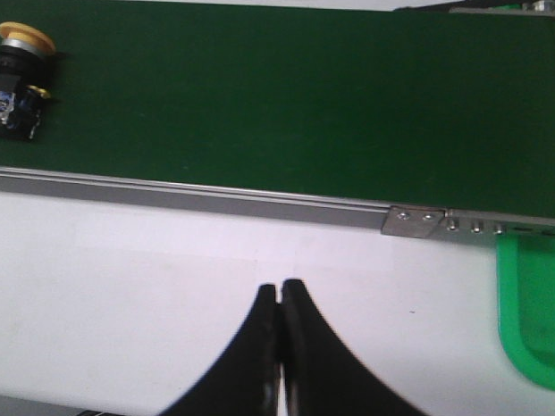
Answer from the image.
<question>How far back from the lens is the spot at pixel (x=343, y=386), in inches?</question>
<answer>2.7 inches</answer>
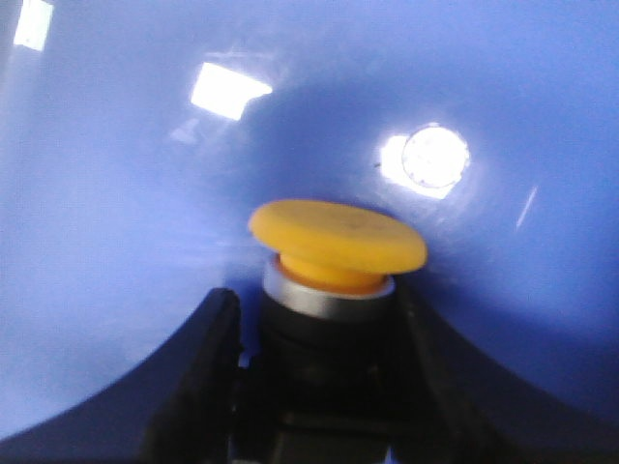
<question>How far back from the lens is the spot at pixel (x=317, y=83), in inches?</question>
<answer>4.6 inches</answer>
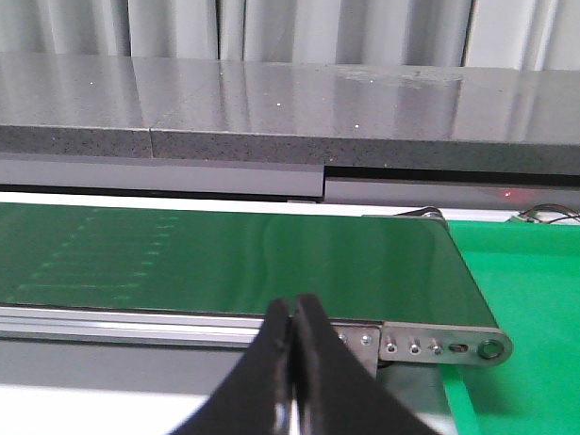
<question>How far back from the lens is the spot at pixel (x=235, y=56), in inches?</question>
<answer>46.3 inches</answer>
